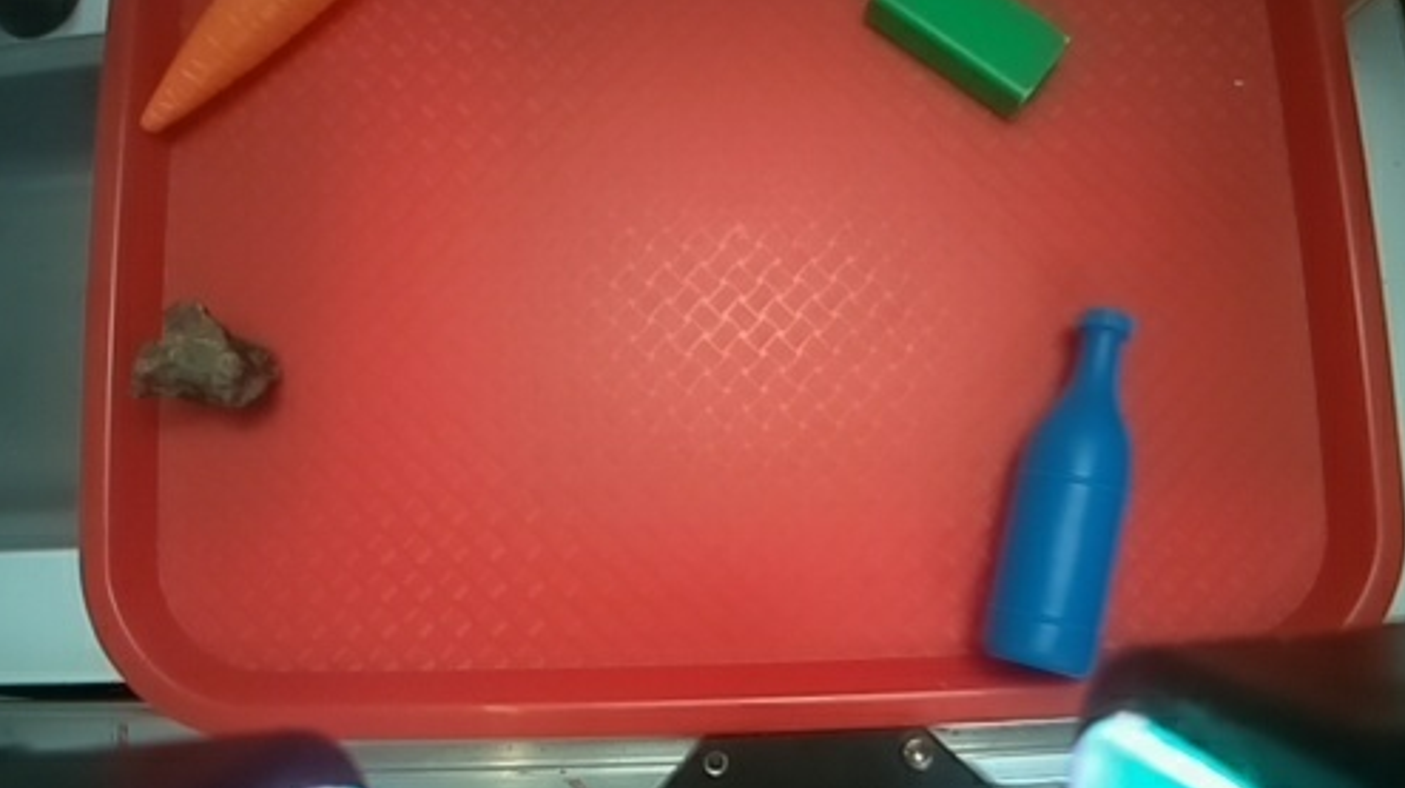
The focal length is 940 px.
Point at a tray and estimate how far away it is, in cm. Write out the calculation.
Location: (735, 689)
Edges: (93, 278), (1373, 257)
Size in the image = √((1373 - 93)² + (278 - 257)²) = 1280 px
Actual size ≈ 42.7 cm
Distance from the camera = focal length · actual size / size in the image = 940 · 42.7 / 1280 = 31.4 cm
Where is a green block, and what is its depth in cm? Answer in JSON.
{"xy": [965, 27], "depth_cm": 31.3}
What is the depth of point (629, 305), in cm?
31.5
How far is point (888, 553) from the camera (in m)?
0.307
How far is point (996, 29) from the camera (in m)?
0.314
